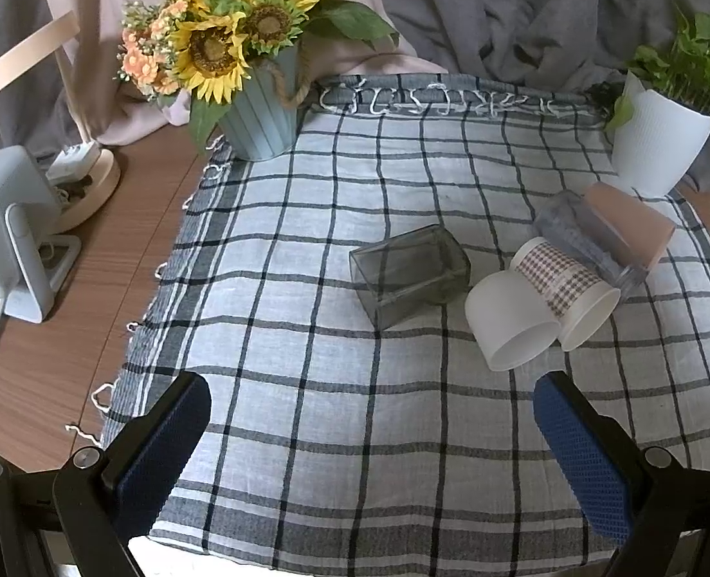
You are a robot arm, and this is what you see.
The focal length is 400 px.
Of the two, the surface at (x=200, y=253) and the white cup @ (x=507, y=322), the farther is the surface at (x=200, y=253).
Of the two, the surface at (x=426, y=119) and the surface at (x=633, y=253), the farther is the surface at (x=426, y=119).
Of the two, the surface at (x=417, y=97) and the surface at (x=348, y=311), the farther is the surface at (x=417, y=97).
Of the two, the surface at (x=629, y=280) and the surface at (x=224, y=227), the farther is the surface at (x=224, y=227).
